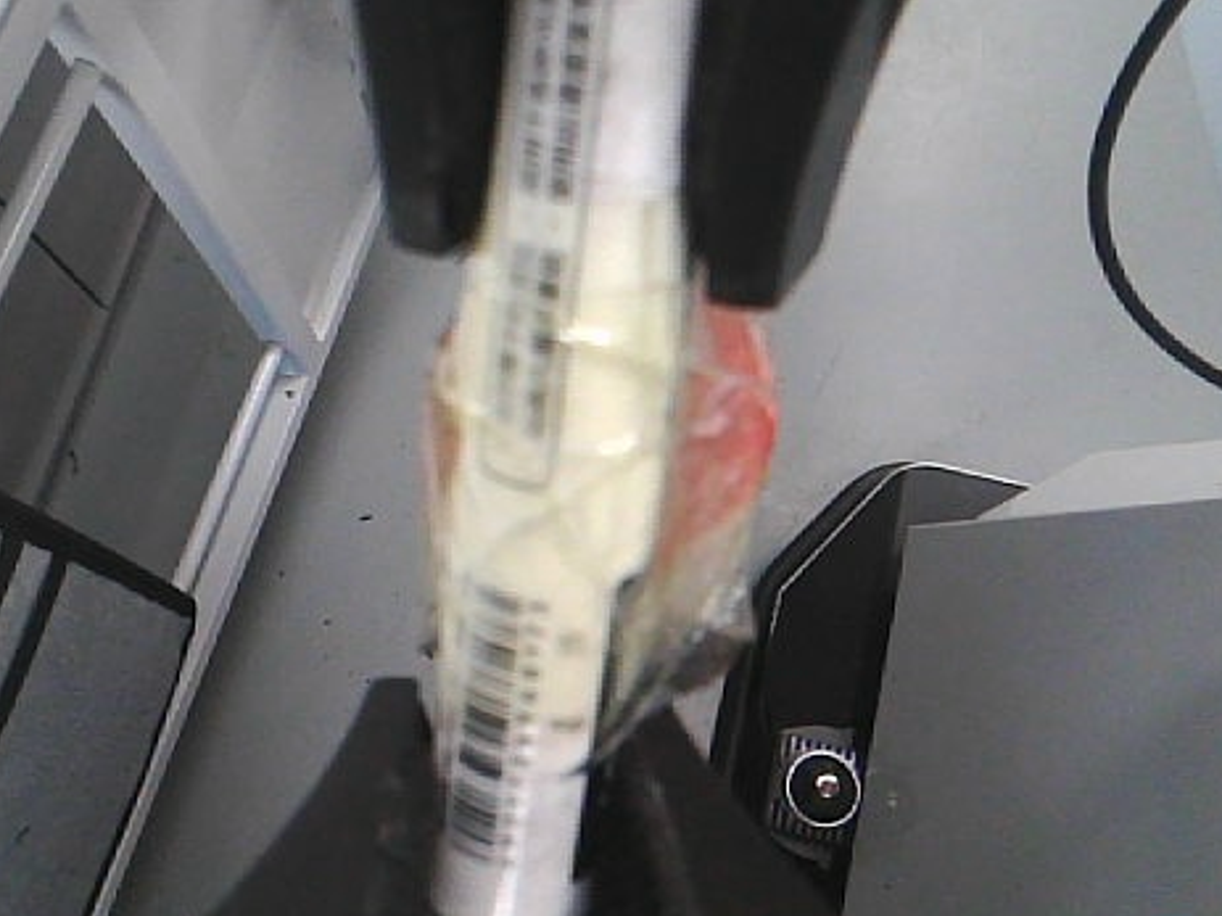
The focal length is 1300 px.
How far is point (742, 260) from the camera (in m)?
0.08
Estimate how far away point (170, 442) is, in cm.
113.5
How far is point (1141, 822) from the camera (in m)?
0.55
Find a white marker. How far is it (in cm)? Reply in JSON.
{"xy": [566, 368], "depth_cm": 8.6}
